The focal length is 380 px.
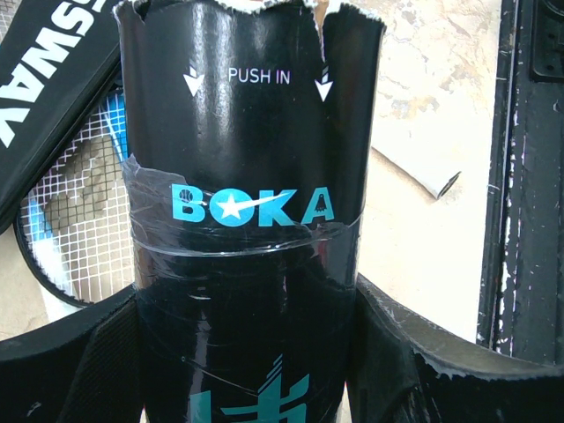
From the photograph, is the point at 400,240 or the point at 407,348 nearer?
the point at 407,348

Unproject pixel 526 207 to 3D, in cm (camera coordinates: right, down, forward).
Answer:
(21.2, -0.3, 32.7)

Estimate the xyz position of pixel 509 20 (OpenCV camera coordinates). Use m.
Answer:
(0.246, -0.206, 0.408)

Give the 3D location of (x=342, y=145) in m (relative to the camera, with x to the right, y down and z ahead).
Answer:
(0.013, -0.015, 0.084)

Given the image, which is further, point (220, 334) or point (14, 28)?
point (14, 28)

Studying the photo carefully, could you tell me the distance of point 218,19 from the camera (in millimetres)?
70

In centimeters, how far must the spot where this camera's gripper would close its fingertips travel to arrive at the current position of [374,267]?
20.3

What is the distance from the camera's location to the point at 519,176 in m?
0.338

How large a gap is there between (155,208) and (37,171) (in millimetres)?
339

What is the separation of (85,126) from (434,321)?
0.381m

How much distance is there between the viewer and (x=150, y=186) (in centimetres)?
8.3

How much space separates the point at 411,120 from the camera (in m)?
0.379

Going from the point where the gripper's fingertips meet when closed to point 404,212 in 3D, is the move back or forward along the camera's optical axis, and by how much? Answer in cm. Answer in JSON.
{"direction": "forward", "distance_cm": 19.6}

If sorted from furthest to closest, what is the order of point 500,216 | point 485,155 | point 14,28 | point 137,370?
point 14,28, point 485,155, point 500,216, point 137,370

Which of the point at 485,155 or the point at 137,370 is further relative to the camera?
the point at 485,155

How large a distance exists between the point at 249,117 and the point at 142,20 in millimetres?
29

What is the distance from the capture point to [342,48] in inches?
3.07

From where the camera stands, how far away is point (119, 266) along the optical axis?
343 millimetres

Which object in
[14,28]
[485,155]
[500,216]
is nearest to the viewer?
[500,216]

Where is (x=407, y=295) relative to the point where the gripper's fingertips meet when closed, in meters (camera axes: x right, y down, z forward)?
(0.114, 0.044, 0.168)

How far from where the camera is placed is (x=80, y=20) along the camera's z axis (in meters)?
0.432

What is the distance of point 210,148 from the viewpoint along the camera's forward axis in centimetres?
7.6

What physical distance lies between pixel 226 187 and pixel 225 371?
43mm

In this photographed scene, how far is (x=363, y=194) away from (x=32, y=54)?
45.7 cm

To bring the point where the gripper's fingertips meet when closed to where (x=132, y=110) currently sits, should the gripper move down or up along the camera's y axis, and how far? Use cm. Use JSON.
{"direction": "up", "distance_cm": 4.9}

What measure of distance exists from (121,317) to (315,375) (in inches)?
2.00

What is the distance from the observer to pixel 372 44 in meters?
0.085
